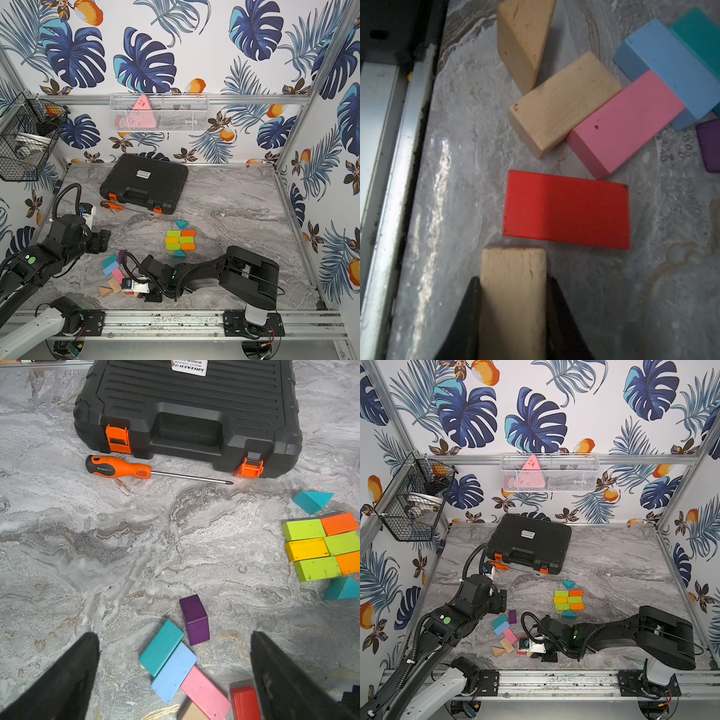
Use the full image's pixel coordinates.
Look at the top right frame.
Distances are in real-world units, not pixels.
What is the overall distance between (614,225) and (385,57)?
148mm

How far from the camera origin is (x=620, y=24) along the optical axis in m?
0.146

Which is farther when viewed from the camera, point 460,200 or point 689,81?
point 689,81

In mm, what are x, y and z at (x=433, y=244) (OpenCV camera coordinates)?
(-53, 30, 96)

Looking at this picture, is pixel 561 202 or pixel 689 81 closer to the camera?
pixel 561 202

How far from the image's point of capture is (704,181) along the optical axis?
0.131 meters

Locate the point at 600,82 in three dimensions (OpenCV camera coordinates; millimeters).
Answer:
(33, -51, 118)

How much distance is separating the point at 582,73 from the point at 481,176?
79 millimetres

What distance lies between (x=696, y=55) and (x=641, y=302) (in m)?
0.136

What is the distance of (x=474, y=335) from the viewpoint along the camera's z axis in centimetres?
6.5

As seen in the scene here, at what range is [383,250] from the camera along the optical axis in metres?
0.090

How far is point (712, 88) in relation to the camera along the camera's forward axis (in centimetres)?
12.9

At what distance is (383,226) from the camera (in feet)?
0.301

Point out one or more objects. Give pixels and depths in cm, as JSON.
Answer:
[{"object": "plain wooden brick", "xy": [513, 314], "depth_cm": 7.8}, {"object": "wooden wedge", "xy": [522, 40], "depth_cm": 9.9}, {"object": "pink brick", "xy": [625, 125], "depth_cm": 11.3}, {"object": "light blue brick", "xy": [672, 65], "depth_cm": 12.7}, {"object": "red brick", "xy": [566, 210], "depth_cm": 9.8}]

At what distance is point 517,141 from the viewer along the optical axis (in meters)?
0.116

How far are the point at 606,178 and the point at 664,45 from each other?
83 mm

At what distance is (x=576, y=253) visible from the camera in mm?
108
